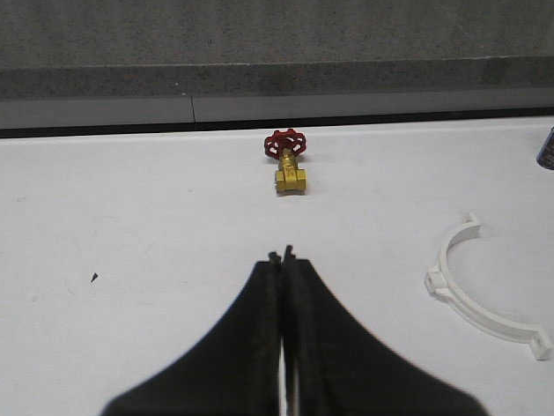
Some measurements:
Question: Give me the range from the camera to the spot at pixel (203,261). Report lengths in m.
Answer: 0.427

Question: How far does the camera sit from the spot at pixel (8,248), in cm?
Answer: 43.6

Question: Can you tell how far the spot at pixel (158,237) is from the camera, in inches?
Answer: 17.6

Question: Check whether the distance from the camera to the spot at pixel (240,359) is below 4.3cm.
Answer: no

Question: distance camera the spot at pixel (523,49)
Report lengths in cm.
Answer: 54.9

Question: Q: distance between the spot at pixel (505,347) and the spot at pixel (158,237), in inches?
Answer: 13.1

